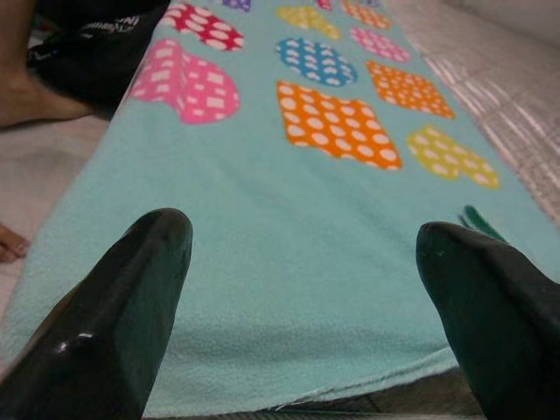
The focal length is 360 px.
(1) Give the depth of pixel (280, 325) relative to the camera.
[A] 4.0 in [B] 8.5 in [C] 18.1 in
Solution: [B] 8.5 in
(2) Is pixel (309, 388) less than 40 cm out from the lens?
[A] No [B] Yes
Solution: [B] Yes
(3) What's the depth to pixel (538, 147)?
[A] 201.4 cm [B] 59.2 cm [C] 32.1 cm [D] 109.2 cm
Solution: [B] 59.2 cm
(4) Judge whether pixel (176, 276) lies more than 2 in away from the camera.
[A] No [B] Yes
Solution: [B] Yes
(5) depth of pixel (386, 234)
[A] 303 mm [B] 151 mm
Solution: [A] 303 mm
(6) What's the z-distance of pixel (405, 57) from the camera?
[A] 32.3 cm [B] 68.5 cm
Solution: [B] 68.5 cm
